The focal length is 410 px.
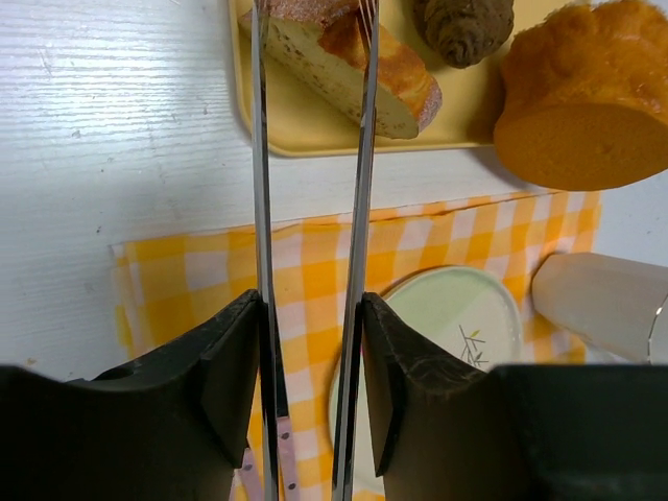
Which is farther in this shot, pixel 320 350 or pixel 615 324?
pixel 615 324

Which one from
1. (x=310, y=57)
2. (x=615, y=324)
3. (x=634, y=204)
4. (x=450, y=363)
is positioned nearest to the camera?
(x=450, y=363)

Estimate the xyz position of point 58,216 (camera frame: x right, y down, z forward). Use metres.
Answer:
(-0.141, -0.020, 0.214)

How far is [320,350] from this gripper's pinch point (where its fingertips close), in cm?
16.2

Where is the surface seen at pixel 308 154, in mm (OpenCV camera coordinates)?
(-11, -62, 257)

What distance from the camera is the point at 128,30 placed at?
209mm

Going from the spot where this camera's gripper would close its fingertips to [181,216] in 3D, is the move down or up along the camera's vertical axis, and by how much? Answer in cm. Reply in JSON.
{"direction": "up", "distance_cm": 3.9}

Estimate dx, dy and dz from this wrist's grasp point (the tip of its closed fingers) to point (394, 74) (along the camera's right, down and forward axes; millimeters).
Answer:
(37, -102, 44)

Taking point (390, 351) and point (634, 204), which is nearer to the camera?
point (390, 351)

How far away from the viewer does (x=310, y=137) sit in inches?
10.39

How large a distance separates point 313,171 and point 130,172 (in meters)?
0.11

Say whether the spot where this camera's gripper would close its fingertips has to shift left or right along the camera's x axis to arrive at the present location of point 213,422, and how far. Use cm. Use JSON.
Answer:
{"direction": "left", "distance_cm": 2.0}

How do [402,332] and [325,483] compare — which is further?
[325,483]

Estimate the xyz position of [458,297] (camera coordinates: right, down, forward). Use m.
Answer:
(0.113, 0.037, 0.349)

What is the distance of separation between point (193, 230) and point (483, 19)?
0.21 metres

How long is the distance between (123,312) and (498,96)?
314 mm

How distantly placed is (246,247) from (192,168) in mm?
57

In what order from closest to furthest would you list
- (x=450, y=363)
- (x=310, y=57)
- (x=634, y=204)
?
(x=450, y=363) → (x=310, y=57) → (x=634, y=204)

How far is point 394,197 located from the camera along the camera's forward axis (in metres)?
0.31

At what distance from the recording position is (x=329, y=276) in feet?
0.95

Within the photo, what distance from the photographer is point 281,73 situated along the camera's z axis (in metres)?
0.25

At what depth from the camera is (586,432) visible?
31 millimetres

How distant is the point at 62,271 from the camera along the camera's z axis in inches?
8.65

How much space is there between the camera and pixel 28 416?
4.1cm

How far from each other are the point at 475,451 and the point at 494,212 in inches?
12.53

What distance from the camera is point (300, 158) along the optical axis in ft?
0.87

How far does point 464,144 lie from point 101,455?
0.31 metres
